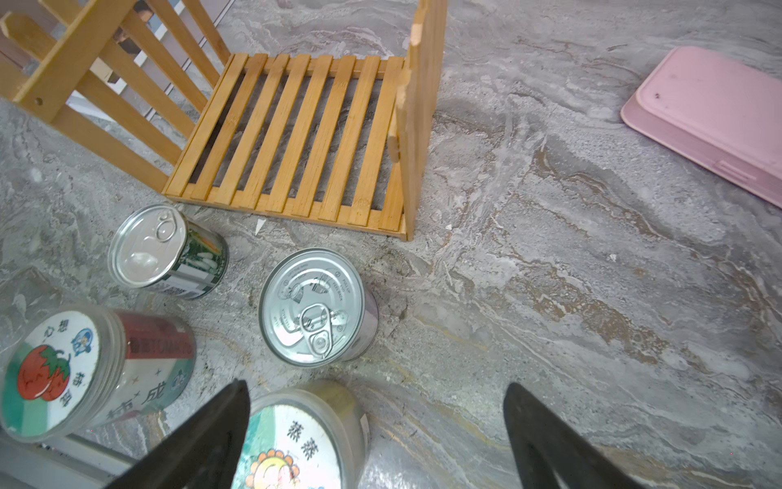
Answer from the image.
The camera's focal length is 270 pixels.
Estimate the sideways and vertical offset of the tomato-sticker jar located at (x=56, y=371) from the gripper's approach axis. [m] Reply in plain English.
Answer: Go 0.218 metres to the left and 0.069 metres down.
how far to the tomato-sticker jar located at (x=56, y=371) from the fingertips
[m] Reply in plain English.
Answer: It's 0.238 metres.
